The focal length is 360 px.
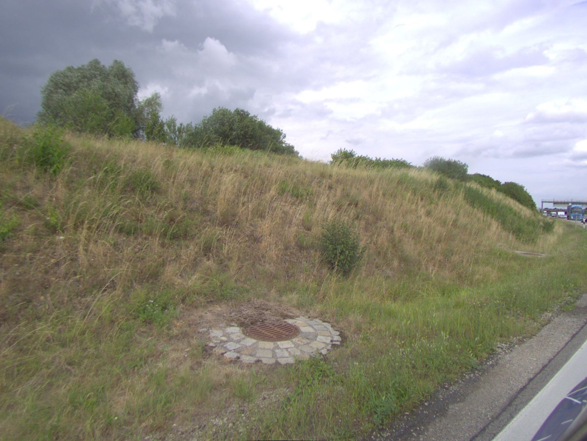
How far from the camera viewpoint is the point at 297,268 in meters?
7.49

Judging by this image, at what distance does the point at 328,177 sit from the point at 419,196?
20.3 feet

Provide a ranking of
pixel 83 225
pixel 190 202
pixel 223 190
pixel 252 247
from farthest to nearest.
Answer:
pixel 223 190
pixel 190 202
pixel 252 247
pixel 83 225

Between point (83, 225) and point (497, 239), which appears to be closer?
point (83, 225)

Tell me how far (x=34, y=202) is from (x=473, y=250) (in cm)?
1349

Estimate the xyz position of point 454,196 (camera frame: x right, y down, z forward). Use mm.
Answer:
(9351, -1359, 21416)

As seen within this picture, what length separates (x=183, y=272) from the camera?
19.9 feet

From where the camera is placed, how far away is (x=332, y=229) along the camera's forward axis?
882 centimetres

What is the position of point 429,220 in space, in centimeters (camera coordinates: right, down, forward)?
(532, 0, 1445)

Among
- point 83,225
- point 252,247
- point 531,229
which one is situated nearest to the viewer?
point 83,225

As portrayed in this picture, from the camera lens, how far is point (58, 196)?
623 centimetres

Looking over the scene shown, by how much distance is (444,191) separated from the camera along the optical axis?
816 inches

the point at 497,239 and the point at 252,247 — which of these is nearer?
the point at 252,247

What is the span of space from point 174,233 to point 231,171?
3.57 m

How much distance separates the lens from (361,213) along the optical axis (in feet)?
37.9

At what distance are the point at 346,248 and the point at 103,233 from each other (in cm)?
477

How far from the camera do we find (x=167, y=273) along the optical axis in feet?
18.6

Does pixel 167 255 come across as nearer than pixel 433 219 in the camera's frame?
Yes

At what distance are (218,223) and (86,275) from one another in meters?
3.09

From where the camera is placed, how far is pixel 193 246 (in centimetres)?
652

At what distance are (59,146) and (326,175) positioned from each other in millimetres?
8330

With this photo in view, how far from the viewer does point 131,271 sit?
17.3 feet

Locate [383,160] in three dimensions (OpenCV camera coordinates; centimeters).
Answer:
(955, -614, 3901)
